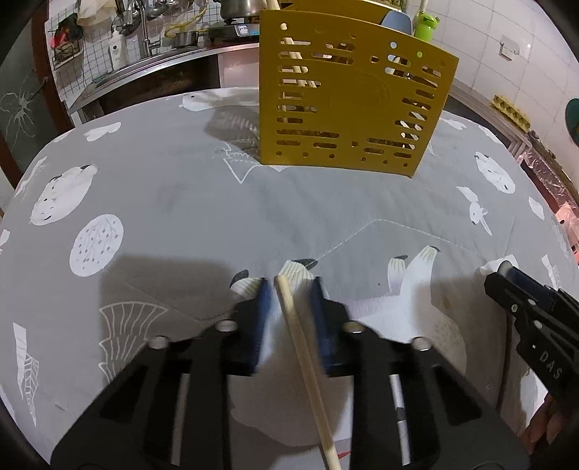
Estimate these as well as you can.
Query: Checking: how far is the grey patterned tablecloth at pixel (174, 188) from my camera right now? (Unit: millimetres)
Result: The grey patterned tablecloth at pixel (174, 188) sits about 163 millimetres away.
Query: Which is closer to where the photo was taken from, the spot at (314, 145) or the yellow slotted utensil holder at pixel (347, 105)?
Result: The yellow slotted utensil holder at pixel (347, 105) is nearer the lens.
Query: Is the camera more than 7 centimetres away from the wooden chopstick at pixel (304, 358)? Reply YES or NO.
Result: YES
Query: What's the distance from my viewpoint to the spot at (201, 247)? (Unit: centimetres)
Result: It's roughly 13.6 centimetres from the lens.
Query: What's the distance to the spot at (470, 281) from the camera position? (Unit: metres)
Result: The spot at (470, 281) sits about 0.130 metres away.
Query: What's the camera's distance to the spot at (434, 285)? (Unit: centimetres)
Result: 12.9 centimetres.
